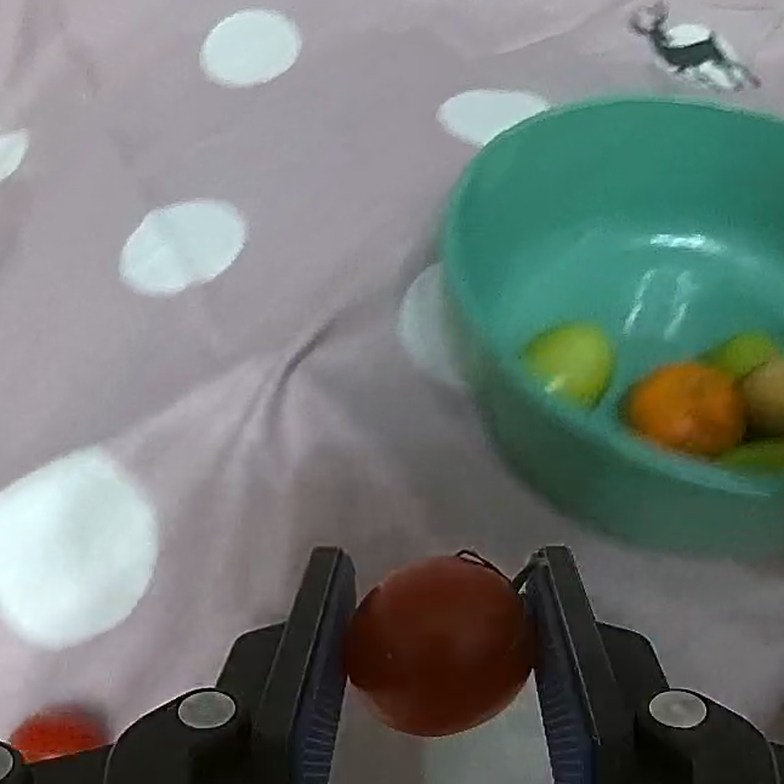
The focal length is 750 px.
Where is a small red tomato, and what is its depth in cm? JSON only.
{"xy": [444, 638], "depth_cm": 10.0}
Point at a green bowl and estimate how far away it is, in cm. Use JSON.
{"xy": [666, 222], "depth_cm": 33.5}
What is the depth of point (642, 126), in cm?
31.1
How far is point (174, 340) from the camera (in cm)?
31.8
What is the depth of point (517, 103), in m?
0.443
